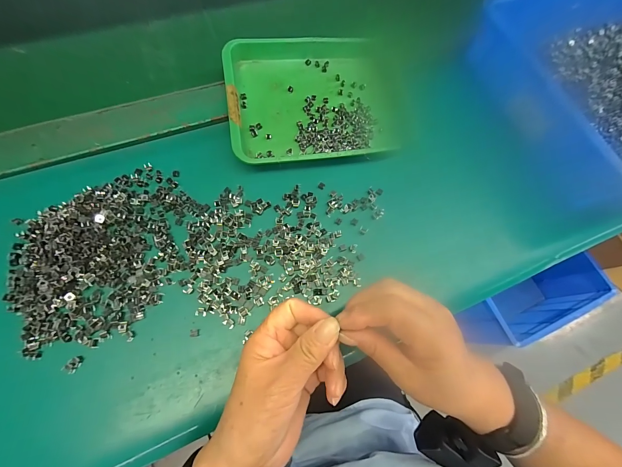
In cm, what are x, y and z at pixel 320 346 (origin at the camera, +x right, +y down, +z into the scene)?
(0.7, 7.9, 20.2)

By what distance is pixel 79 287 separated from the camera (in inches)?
10.34

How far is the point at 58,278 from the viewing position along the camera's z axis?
0.26 meters

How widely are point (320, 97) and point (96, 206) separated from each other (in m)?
0.28

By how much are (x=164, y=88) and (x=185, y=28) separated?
11.0 cm

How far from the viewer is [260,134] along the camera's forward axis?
1.119 ft

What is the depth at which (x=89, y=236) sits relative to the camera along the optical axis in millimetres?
277

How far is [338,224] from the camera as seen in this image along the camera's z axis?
1.030ft

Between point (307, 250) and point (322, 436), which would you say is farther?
point (322, 436)

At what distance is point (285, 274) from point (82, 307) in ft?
0.60

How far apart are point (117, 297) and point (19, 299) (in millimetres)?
82

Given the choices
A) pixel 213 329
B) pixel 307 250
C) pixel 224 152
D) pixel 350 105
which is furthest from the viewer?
pixel 350 105

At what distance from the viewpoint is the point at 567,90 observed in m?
0.39

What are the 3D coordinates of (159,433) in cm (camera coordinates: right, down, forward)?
(-12.3, 16.2, 23.5)

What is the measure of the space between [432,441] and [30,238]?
402mm

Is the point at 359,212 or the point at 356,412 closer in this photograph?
the point at 359,212

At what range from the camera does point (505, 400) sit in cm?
22.2

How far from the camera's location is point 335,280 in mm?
290

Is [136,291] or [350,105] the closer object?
[136,291]

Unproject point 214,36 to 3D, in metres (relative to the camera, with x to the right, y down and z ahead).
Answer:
(-0.132, -0.269, 0.397)

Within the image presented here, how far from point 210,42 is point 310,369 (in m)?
0.42

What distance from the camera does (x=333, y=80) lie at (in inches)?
14.70

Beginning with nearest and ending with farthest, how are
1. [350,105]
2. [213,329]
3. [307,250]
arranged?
[213,329], [307,250], [350,105]
